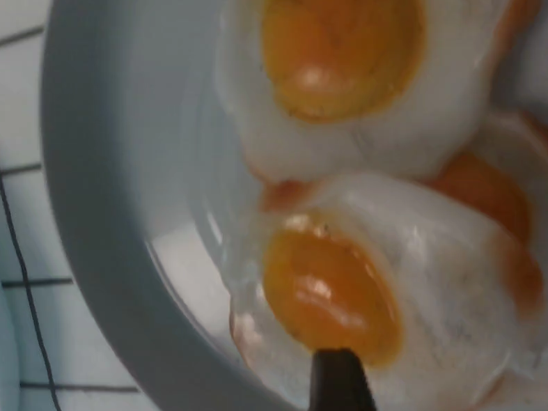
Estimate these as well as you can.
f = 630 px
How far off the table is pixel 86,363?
About 0.000 m
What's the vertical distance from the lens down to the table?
About 0.171 m
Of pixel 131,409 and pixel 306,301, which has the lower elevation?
Pixel 131,409
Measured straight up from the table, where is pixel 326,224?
About 0.028 m
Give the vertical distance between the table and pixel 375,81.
About 0.018 m
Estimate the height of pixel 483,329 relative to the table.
About 0.029 m
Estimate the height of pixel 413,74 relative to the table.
About 0.016 m
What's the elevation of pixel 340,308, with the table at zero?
About 0.032 m
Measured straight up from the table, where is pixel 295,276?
About 0.031 m
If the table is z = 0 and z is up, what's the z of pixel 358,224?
About 0.030 m
